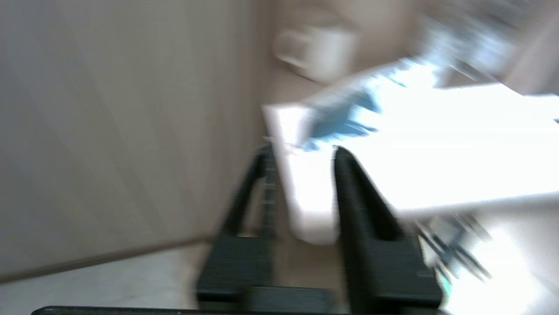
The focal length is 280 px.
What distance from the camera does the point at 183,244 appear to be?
1.18 meters

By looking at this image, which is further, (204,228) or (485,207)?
(204,228)

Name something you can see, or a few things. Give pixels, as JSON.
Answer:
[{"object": "bag", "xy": [345, 115]}]

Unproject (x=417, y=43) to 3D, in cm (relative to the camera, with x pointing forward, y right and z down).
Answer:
(59.1, 28.6, -25.0)

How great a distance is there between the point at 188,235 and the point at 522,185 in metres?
1.04

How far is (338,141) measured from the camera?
1.373ft

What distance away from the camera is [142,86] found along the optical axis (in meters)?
0.59

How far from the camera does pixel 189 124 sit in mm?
698

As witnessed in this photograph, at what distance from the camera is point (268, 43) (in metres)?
0.56

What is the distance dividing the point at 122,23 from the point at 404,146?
0.52 m

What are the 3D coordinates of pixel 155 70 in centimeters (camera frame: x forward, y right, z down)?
(57.5, -25.4, -18.8)

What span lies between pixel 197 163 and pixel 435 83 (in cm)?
62.0

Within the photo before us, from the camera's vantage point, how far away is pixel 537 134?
43.6cm

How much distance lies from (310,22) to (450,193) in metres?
0.37

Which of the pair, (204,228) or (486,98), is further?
(204,228)

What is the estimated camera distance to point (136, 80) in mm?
578

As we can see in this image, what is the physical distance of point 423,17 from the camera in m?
0.56

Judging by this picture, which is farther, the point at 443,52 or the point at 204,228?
the point at 204,228
